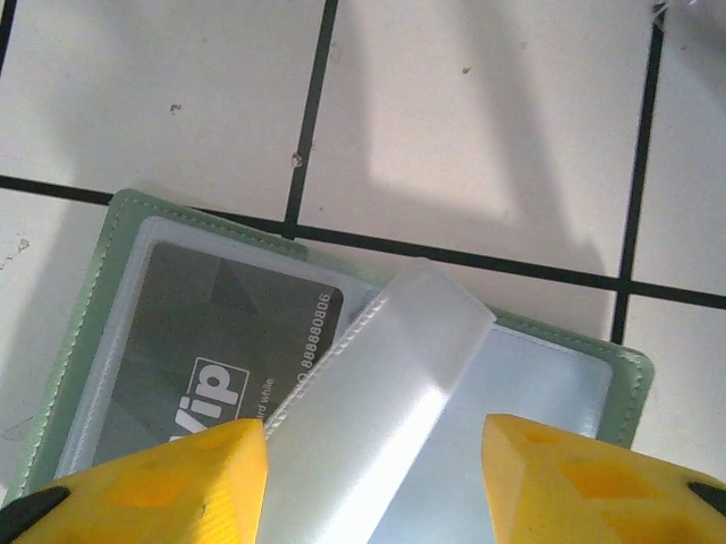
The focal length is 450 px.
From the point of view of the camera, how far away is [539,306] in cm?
13.0

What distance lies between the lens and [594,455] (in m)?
0.07

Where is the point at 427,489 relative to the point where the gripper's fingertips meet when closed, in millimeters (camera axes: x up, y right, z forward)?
(-26, 16, 34)

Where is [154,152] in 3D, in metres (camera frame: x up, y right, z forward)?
(0.038, -0.063, 0.136)

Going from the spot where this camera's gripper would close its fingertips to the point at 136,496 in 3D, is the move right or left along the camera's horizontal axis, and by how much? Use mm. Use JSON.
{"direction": "left", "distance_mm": 38}

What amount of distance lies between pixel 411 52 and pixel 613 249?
0.277 ft

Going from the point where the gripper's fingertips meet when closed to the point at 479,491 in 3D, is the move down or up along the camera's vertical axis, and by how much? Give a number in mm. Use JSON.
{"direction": "down", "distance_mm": 27}

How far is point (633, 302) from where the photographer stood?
130 mm

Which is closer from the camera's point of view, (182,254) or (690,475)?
(690,475)

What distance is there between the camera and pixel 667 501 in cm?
5.9

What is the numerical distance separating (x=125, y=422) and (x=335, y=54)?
12.5 cm

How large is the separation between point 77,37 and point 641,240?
0.18 m

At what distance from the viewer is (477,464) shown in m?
0.13

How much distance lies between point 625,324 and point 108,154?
0.534ft

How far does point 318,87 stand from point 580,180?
8.3 centimetres

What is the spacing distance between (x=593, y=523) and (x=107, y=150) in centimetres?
15.1

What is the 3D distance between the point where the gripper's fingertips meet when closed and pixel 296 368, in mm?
42

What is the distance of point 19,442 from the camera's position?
0.13 metres

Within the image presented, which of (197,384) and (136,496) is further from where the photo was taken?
(197,384)

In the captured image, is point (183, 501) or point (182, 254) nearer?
point (183, 501)

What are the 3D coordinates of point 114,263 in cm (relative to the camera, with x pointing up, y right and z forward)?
(0.4, -7.4, 13.2)

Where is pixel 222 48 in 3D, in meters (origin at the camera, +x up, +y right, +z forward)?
(0.071, -0.043, 0.137)

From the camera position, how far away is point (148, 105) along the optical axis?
0.449 feet

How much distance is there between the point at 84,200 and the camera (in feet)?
0.44

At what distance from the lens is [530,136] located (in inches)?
5.26
